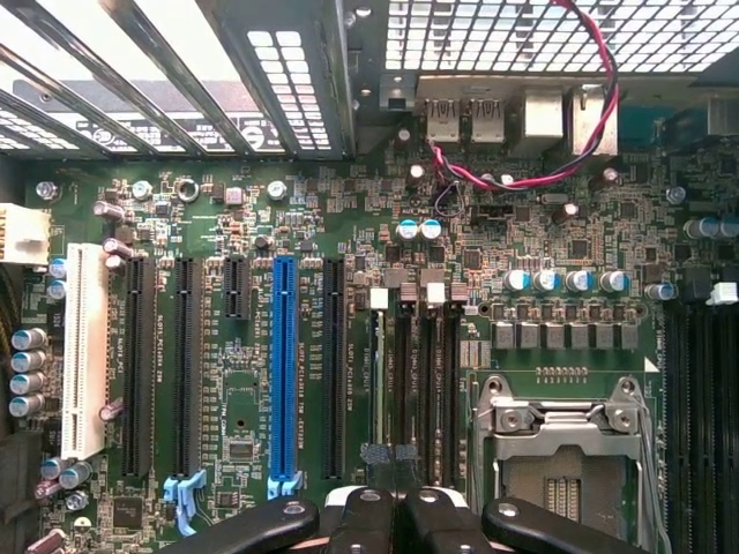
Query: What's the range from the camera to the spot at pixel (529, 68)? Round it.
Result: about 0.16m
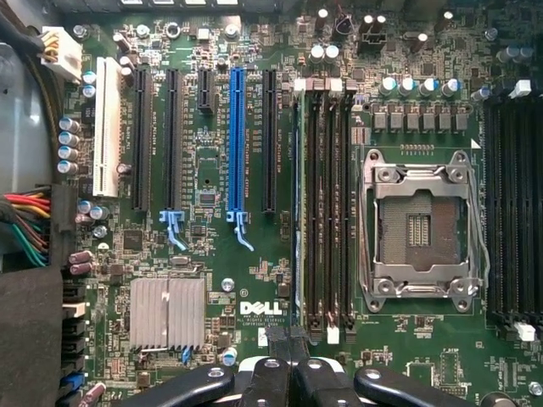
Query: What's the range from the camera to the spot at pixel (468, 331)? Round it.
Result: about 0.21m
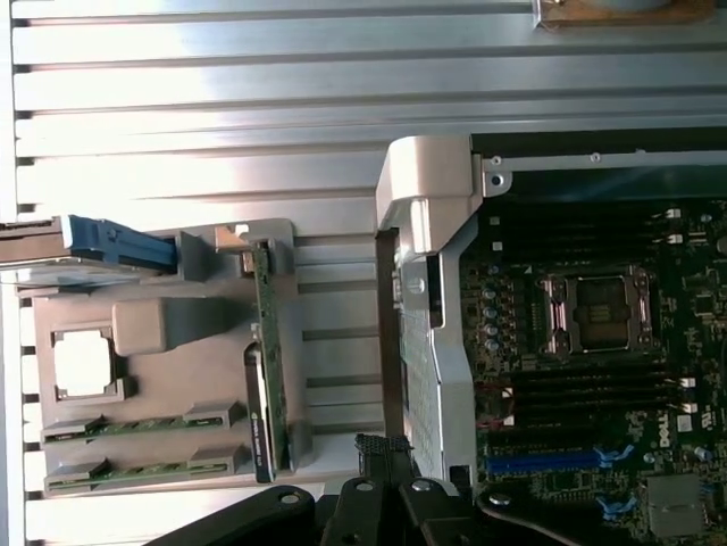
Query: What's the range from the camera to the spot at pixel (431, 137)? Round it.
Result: about 0.22m
